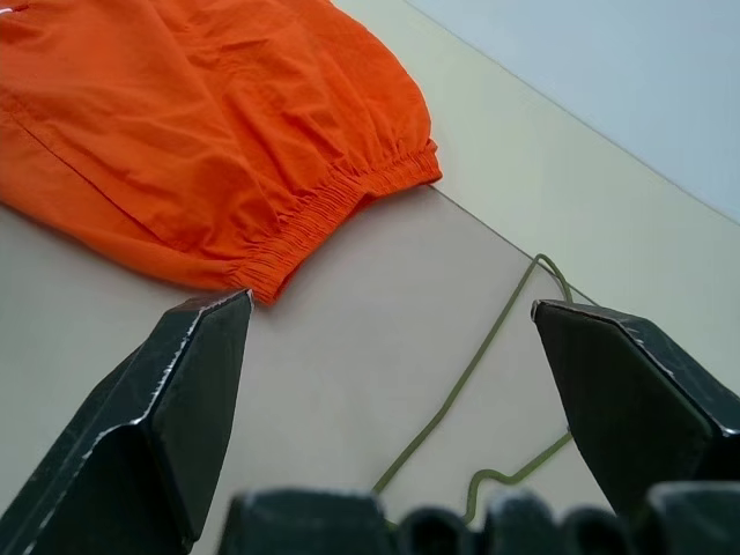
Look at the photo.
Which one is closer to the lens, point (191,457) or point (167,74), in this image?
Looks like point (191,457).
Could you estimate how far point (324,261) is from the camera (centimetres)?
About 28.4 centimetres.
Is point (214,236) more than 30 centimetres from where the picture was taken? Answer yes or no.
No
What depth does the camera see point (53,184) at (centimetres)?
Approximately 23.0 centimetres.
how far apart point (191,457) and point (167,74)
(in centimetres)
Looks like 27.9 centimetres.
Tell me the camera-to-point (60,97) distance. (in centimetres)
Approximately 24.6 centimetres.
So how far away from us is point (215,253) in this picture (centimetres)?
That's 23.6 centimetres.
